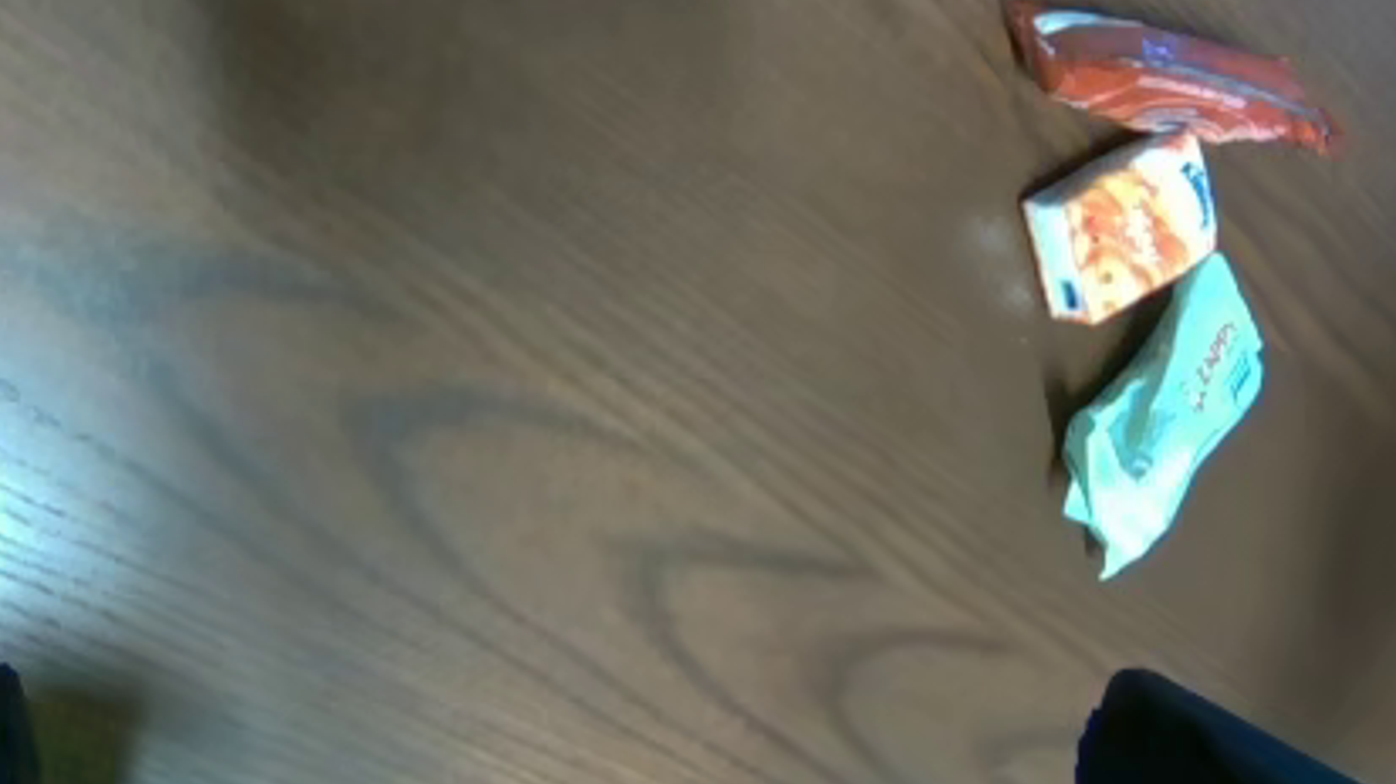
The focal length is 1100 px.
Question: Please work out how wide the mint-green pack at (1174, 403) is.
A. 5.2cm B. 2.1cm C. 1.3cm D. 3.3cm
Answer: A

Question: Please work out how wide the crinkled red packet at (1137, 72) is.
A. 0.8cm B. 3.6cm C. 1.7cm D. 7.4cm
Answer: B

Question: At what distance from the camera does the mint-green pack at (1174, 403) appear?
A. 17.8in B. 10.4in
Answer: A

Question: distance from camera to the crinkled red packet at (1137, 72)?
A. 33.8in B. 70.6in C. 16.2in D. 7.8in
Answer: C

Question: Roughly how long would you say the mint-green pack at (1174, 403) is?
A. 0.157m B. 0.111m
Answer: B

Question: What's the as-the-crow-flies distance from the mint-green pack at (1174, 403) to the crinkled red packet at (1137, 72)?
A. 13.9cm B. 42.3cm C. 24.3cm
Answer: A

